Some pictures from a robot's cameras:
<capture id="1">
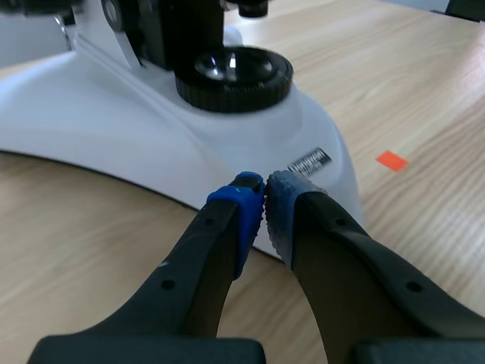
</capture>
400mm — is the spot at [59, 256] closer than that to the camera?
Yes
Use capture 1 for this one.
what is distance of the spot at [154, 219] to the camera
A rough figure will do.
208mm
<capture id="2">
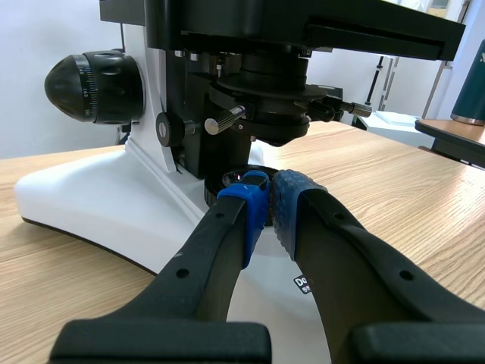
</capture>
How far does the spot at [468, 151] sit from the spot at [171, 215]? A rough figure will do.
797mm
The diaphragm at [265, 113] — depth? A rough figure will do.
156mm
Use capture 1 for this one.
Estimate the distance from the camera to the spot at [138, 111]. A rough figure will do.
190mm
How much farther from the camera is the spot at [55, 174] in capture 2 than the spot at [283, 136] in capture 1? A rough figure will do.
78mm
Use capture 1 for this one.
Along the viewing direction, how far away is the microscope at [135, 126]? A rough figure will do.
186mm
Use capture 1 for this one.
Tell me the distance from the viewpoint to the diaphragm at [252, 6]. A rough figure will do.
144mm
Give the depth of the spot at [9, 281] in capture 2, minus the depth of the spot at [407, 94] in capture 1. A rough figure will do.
-134mm
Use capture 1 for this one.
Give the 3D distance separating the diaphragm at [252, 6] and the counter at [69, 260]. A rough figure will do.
165mm
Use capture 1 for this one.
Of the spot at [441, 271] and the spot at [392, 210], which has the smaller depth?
The spot at [441, 271]
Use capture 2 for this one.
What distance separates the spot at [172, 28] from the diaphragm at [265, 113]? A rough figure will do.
70mm
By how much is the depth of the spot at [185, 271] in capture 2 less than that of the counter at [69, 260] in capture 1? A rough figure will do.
113mm
